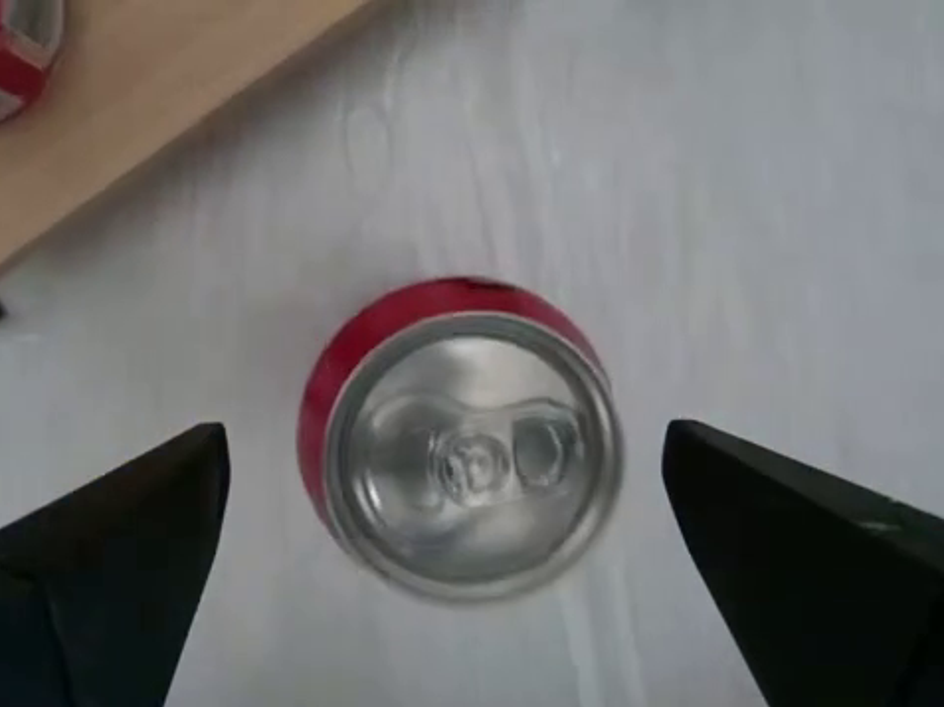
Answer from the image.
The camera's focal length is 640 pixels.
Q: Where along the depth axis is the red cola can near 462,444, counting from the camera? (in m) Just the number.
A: 0.111
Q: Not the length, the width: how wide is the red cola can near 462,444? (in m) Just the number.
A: 0.058
